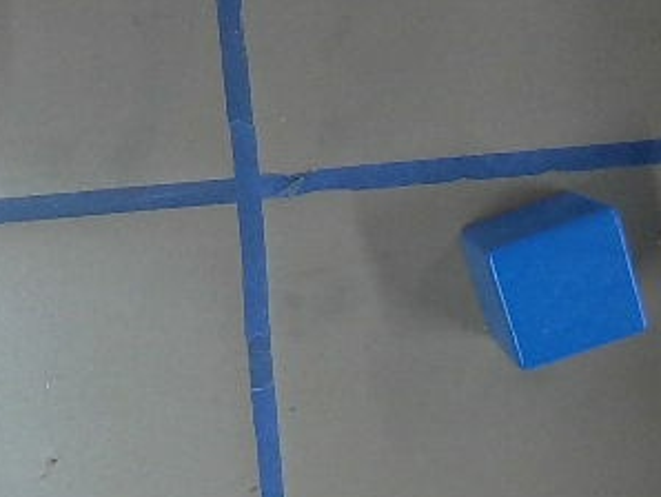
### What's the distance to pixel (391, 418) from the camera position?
Approx. 17.3 in

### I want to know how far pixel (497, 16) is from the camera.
Approx. 16.3 in

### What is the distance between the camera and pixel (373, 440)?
Approx. 17.3 in

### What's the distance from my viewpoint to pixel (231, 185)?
Approx. 16.3 in

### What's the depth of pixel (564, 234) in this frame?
Approx. 14.9 in

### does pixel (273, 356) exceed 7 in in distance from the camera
Yes

